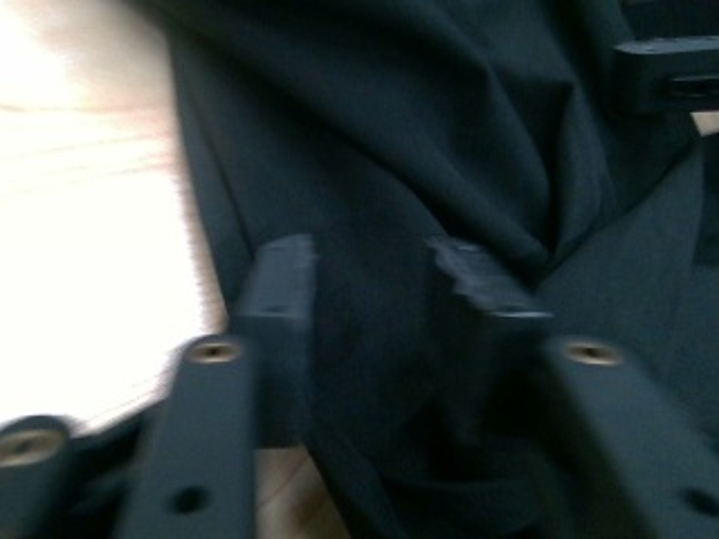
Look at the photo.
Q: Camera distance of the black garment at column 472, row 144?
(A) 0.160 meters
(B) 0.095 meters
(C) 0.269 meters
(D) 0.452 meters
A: A
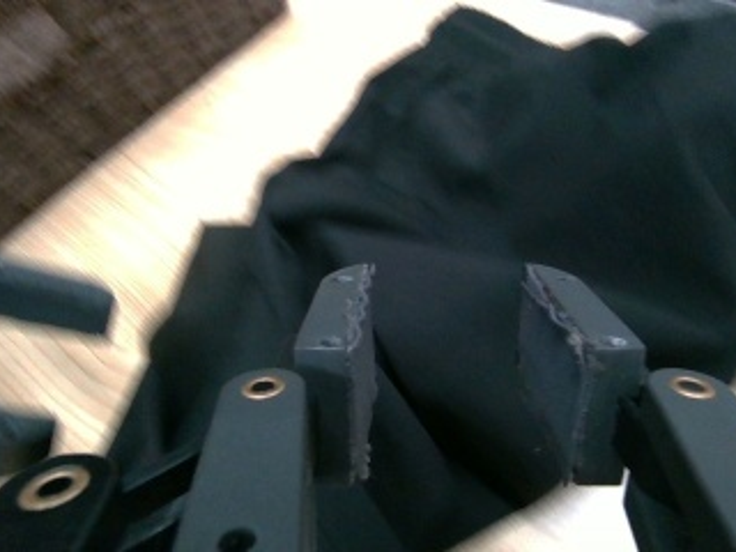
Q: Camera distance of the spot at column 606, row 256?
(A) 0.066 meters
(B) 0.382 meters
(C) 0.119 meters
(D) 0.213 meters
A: D
